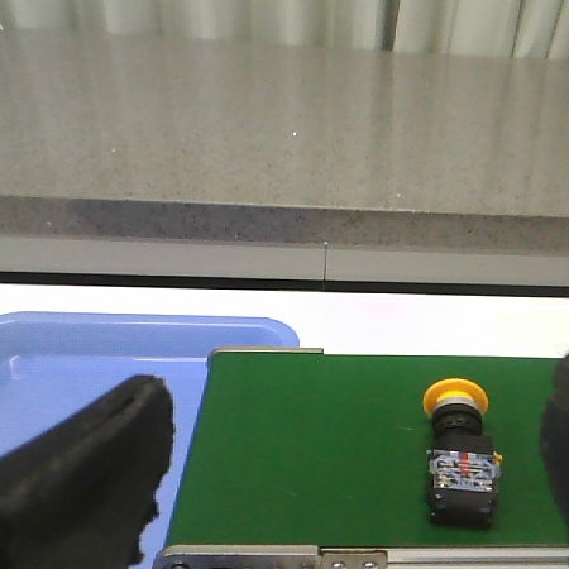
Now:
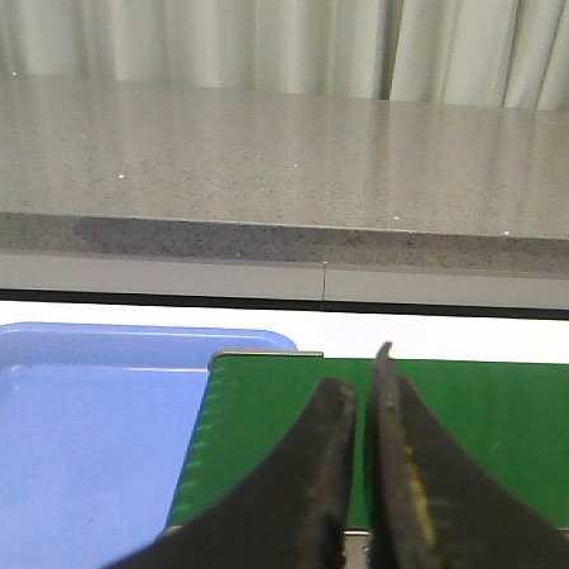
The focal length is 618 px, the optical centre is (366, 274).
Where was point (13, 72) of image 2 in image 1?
[0, 26]
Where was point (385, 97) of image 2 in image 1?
[388, 47]
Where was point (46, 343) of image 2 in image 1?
[43, 334]
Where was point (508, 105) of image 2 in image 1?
[518, 55]
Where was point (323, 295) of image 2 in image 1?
[324, 275]
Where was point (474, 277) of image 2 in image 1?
[479, 256]
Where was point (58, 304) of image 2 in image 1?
[55, 286]
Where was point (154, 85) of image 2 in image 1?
[147, 38]
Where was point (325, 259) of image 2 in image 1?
[326, 240]
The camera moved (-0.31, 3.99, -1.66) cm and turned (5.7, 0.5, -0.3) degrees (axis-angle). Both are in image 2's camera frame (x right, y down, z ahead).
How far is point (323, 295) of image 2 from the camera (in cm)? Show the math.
Same point in image 1: (324, 275)
Lens distortion: small
With the camera's turn undone = (324, 275) rotated by (-5.7, -0.5, 0.3) degrees = (318, 336)
Disparity in y = 336 − 295 = 41 px
Pixels from centre = 336 − 274 = 62 px
Depth = (focal length × move down − pixels from centre × move ahead) / disparity = (618 × 3.99 − 62 × (-1.66)) / 41 = (2465.82 − (-102.92)) / 41 = 2568.74 / 41 = 62.7 cm
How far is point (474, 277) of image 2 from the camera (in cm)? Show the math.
Same point in image 1: (479, 256)
Lens distortion: small
With the camera's turn undone = (479, 256) rotated by (-5.7, -0.5, 0.3) degrees = (474, 318)
Disparity in y = 318 − 277 = 41 px
Pixels from centre = 318 − 274 = 44 px
Depth = (focal length × move down − pixels from centre × move ahead) / disparity = (618 × 3.99 − 44 × (-1.66)) / 41 = (2465.82 − (-73.04)) / 41 = 2538.86 / 41 = 61.9 cm
